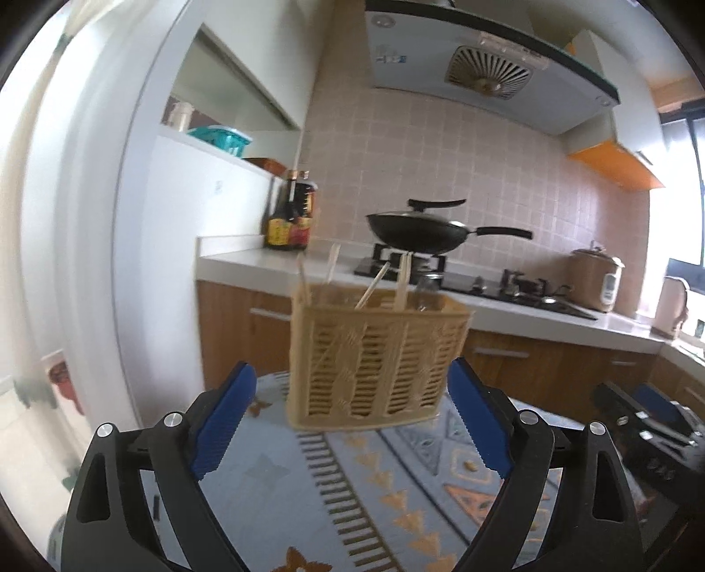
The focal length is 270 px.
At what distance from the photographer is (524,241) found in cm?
98.7

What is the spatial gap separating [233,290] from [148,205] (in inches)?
10.15

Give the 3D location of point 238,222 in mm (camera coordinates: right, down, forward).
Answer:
(-314, -192, 683)

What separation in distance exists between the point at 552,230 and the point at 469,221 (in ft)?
1.418

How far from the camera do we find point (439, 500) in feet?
0.589

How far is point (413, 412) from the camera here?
0.285 meters

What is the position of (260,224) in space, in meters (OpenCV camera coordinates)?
(-0.299, -0.220, 0.827)

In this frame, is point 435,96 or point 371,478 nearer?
point 371,478

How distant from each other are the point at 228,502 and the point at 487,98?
4.454ft

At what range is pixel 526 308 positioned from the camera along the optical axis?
0.534 m

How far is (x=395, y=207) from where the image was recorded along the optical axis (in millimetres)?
1024

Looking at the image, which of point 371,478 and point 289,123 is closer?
point 371,478

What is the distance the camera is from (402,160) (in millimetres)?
980

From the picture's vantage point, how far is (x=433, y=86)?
84.6 centimetres

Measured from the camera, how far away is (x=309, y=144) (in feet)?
3.284

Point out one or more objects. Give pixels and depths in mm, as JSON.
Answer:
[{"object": "pale blue cloth", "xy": [353, 493], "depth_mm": 186}, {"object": "beige slatted utensil basket", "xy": [375, 361], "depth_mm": 249}]

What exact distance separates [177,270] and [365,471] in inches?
19.51

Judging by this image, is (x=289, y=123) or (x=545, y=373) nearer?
(x=545, y=373)
